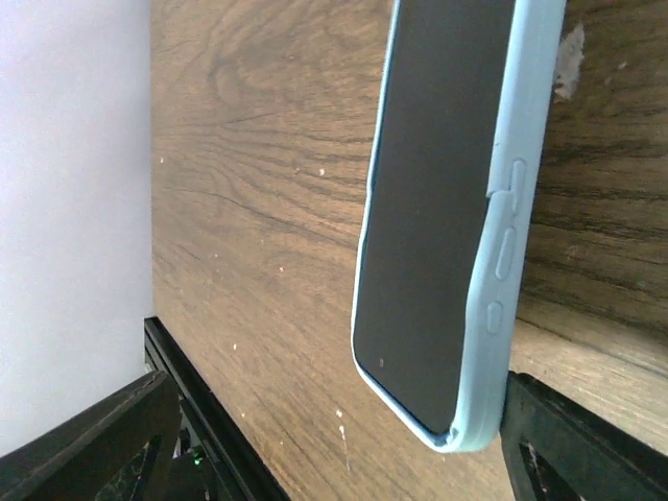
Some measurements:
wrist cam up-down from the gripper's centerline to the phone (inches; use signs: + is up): +2.7
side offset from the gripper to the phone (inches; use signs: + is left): -1.3
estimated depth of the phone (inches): 3.9
